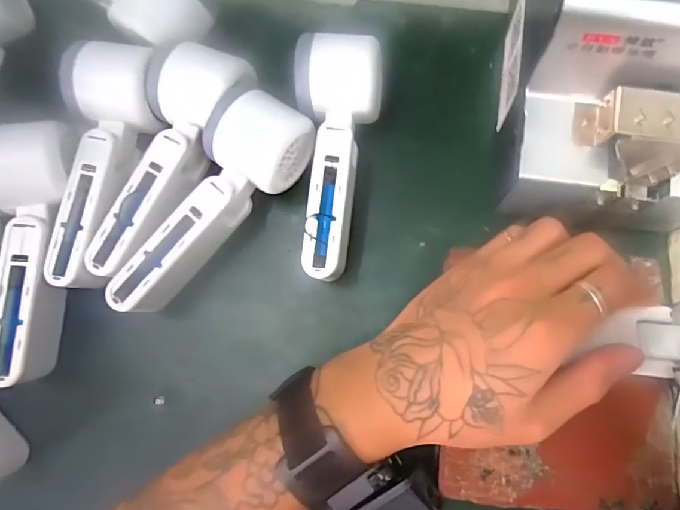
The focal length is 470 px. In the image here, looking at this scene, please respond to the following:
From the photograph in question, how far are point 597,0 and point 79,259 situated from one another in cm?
32.1

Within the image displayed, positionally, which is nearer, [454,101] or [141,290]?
[141,290]

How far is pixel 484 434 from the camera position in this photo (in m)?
0.22

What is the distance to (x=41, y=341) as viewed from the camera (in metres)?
0.32

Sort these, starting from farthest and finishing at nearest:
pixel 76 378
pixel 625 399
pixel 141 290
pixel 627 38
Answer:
1. pixel 76 378
2. pixel 141 290
3. pixel 625 399
4. pixel 627 38

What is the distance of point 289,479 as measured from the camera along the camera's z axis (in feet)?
0.77

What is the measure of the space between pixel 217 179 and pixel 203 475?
0.17m

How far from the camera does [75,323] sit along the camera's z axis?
0.35 metres

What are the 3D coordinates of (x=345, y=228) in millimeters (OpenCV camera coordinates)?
(6, -19, 331)

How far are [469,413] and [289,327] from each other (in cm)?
14.7

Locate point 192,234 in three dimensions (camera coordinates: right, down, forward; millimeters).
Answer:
(-90, -13, 307)

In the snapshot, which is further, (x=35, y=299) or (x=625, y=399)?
(x=35, y=299)

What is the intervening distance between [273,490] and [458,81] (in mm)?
297

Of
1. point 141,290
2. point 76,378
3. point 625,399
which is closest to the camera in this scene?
point 625,399

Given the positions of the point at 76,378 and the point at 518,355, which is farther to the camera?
the point at 76,378

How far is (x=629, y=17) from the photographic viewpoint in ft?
0.62

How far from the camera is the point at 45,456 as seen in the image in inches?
12.94

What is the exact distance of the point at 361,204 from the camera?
1.098 ft

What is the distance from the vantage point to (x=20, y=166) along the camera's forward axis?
0.34 metres

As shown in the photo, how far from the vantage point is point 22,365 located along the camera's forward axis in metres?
0.31

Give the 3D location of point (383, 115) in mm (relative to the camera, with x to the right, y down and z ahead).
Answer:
(34, -105, 344)

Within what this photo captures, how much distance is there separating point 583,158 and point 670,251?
0.399 ft

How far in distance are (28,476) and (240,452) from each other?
0.553 feet
